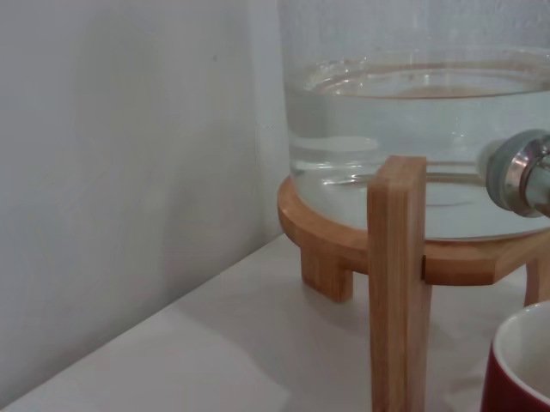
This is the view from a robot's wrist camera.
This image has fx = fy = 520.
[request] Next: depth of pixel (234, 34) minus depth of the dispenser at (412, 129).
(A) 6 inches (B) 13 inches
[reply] (A) 6 inches
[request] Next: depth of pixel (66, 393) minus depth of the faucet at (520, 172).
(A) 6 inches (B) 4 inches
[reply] (B) 4 inches
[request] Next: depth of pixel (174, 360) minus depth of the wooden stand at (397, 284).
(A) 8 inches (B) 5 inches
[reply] (B) 5 inches
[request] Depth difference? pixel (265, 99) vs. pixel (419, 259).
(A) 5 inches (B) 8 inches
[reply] (B) 8 inches
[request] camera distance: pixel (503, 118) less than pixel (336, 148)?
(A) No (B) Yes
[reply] (B) Yes
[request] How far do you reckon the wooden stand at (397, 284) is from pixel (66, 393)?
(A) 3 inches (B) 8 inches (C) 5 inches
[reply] (B) 8 inches
